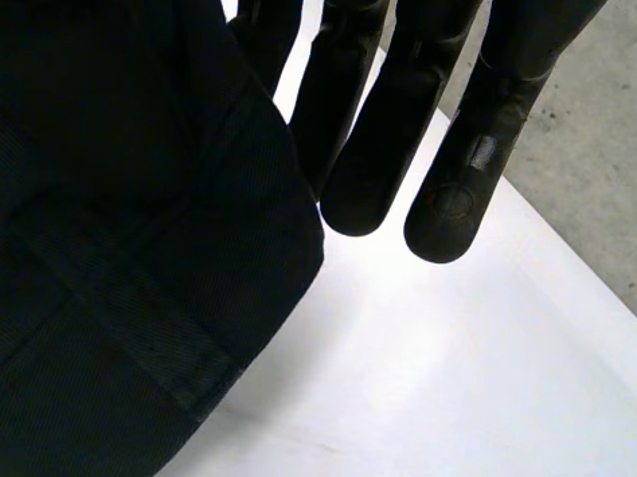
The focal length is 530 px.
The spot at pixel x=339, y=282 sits twenty-eight centimetres from the camera.
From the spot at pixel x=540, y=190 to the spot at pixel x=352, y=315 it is forty-one centimetres.
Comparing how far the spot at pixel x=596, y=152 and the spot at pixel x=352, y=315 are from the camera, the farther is the spot at pixel x=596, y=152.
